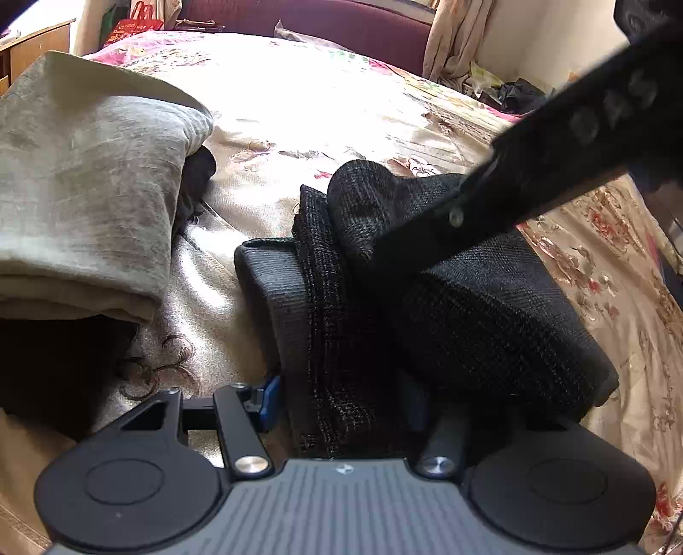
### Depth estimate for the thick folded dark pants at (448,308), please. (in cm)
10.4

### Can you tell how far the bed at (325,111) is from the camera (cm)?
40.7

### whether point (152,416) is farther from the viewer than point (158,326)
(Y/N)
N.

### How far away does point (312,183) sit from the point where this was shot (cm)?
25.2

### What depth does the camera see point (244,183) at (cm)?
23.7

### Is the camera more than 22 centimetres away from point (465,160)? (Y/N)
Y.

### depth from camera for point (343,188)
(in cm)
15.6

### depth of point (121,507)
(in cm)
3.8

